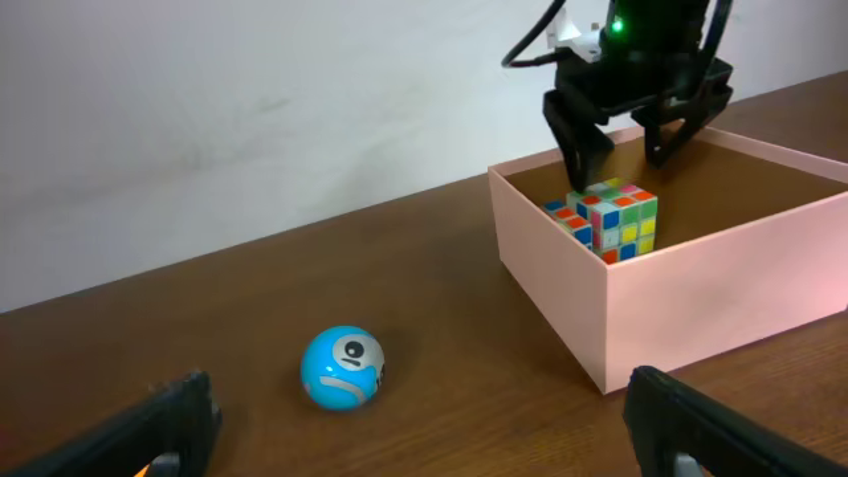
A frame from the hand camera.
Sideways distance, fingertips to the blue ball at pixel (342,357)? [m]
Should be 0.055 m to the left.
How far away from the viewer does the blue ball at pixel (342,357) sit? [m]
Estimated at 0.288 m.
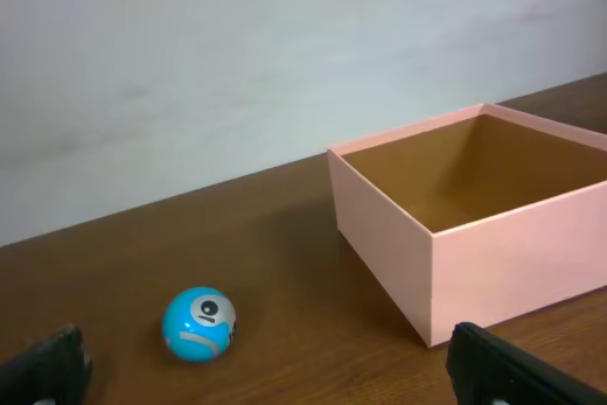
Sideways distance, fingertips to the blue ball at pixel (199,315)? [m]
Should be 0.055 m to the left.
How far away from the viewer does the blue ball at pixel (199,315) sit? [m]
Estimated at 0.287 m.
